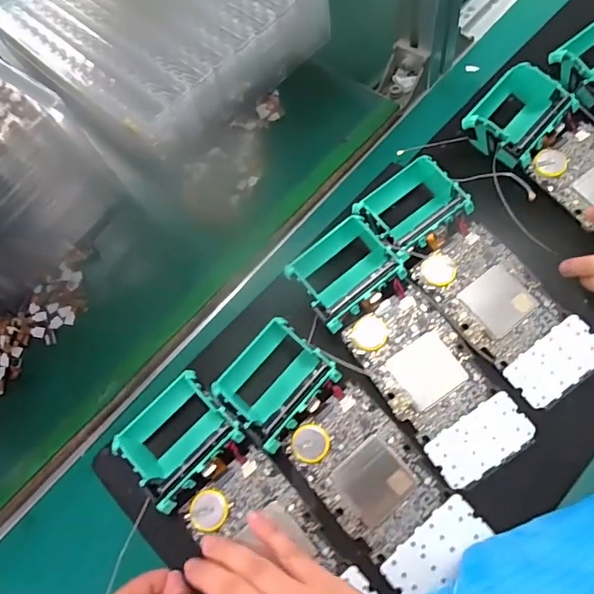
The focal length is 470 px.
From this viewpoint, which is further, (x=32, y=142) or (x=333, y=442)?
(x=32, y=142)

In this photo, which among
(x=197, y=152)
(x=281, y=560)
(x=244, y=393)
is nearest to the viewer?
(x=281, y=560)

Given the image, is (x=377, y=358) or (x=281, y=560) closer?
(x=281, y=560)

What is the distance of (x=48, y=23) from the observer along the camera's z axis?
1.567 ft

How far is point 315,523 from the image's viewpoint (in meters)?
0.299

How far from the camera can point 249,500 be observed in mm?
306

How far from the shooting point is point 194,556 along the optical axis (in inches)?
11.66

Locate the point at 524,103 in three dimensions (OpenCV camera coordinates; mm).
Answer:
(199, -169, 413)

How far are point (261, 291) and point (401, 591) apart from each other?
232 mm

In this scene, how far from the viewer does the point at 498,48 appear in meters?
0.468

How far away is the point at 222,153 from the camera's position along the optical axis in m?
0.440

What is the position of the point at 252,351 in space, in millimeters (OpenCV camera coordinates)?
(-32, 39, 336)

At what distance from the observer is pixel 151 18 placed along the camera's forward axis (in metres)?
0.465

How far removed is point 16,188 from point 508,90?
1.369 ft

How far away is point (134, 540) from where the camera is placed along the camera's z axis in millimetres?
316

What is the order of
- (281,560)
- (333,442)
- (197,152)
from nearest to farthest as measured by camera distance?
1. (281,560)
2. (333,442)
3. (197,152)

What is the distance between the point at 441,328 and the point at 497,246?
0.252 feet

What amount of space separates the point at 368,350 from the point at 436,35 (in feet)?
0.938

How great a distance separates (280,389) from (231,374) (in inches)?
1.46

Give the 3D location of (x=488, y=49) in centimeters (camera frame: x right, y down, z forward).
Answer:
(19.1, -24.7, 47.0)

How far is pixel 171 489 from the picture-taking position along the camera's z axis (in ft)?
0.986

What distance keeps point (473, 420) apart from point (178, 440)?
205 millimetres
